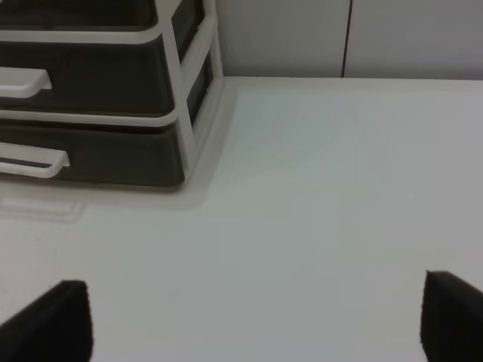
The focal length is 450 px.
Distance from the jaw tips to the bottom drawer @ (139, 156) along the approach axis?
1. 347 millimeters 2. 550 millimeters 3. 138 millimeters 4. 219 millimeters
1. 347 millimeters
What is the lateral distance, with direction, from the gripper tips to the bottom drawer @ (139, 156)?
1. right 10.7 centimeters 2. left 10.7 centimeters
2. left 10.7 centimeters
